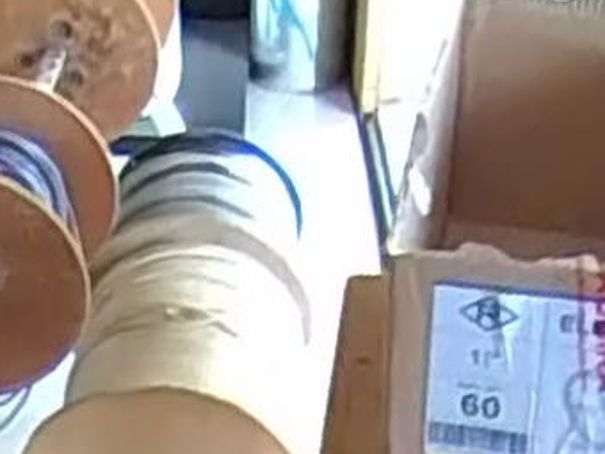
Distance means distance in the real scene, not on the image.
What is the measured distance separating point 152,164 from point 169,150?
3.9 centimetres

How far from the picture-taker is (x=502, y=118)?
1136mm

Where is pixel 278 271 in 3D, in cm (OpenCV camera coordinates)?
(-2.9, 5.2, 159.8)

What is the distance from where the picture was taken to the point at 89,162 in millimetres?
1268

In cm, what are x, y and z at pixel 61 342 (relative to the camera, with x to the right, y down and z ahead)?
(-19.7, 9.4, 109.7)

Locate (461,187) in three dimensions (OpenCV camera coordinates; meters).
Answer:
(0.131, -0.032, 1.146)

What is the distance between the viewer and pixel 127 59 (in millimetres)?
1511

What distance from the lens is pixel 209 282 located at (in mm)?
1547

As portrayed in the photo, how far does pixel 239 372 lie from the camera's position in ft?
4.875

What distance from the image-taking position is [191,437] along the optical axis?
1357 mm

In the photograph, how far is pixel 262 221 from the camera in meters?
1.811

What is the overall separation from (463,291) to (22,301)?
474 mm

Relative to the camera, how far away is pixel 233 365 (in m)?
1.480

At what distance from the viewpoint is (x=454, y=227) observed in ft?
3.829
